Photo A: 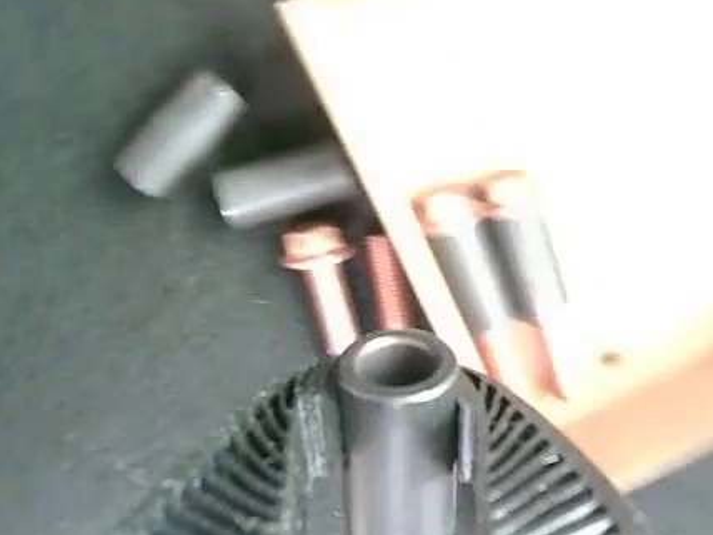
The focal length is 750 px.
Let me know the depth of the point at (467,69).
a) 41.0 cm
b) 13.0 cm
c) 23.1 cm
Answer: c
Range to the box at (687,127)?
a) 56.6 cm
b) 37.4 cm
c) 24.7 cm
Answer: c
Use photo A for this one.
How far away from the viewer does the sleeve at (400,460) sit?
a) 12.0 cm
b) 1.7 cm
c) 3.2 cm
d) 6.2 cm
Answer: a
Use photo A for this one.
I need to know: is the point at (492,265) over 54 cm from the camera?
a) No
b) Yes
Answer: a
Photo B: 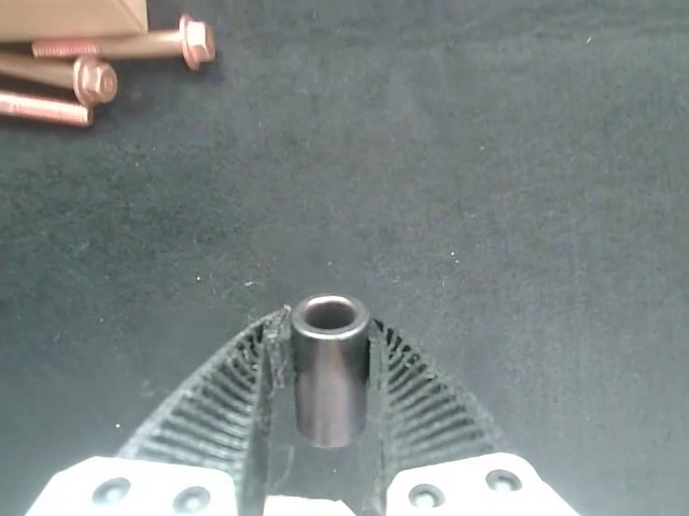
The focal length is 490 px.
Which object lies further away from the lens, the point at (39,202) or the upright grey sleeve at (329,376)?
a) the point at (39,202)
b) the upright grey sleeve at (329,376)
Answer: a
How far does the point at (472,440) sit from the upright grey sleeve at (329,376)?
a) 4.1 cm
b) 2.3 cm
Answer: a
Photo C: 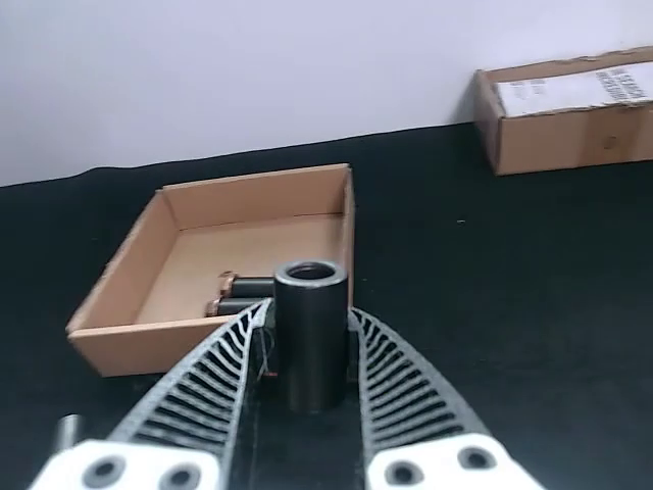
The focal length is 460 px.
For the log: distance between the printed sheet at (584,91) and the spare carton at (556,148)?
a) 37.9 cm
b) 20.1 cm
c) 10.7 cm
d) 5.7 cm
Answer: d
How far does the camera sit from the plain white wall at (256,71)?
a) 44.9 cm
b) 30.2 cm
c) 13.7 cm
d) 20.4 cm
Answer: a
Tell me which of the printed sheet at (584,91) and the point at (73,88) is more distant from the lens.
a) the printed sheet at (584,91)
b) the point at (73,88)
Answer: b
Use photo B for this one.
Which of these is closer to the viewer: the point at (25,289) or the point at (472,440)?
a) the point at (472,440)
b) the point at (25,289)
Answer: a
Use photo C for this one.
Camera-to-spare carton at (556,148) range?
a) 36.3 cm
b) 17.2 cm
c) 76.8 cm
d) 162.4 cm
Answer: a
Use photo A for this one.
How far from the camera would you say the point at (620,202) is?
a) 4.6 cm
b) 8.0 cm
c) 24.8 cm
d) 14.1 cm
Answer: c
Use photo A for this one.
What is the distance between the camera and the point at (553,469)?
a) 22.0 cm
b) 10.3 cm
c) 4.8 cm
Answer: b
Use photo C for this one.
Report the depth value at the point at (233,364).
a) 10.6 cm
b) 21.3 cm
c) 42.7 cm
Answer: a
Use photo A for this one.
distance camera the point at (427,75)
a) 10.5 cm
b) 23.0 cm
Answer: b
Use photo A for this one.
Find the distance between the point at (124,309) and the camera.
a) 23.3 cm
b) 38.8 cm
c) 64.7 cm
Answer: a
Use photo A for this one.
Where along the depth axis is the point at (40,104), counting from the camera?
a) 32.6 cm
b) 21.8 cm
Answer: b
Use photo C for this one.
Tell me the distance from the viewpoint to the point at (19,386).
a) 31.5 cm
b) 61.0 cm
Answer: a
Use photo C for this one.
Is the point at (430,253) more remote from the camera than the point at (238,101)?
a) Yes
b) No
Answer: b
